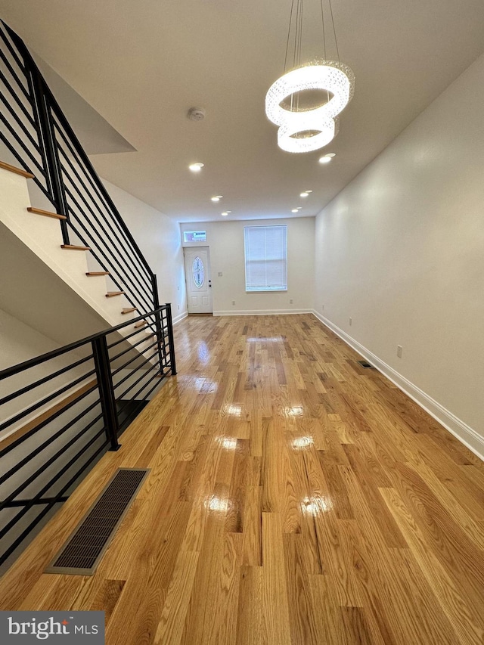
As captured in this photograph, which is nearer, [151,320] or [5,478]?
[5,478]

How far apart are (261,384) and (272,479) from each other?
1391mm

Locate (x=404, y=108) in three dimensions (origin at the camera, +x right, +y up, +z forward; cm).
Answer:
(147, 195, 225)

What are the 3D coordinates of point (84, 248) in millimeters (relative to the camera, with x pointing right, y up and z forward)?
(-1291, 607, 2025)

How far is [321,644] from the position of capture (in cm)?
89

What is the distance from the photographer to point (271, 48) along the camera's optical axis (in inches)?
63.7

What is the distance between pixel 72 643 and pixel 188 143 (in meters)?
3.62

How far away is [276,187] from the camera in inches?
169

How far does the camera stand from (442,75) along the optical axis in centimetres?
188

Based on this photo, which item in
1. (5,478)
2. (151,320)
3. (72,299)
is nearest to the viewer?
(5,478)

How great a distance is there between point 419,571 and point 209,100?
329cm

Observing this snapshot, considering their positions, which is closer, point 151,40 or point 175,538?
point 175,538

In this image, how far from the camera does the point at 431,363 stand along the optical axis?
2.29 m

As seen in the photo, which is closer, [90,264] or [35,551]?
[35,551]

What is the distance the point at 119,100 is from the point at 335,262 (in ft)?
14.3

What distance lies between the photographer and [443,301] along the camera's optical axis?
213cm

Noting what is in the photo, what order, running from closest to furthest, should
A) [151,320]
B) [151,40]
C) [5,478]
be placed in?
[5,478], [151,40], [151,320]

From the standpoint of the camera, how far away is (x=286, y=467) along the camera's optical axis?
1.70 meters

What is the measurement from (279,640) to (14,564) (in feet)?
4.03

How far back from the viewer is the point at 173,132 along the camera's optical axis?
250cm

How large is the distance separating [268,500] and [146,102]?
3087mm

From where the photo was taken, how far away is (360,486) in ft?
5.04

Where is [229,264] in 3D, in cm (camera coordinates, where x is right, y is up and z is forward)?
(-37, 175, 743)
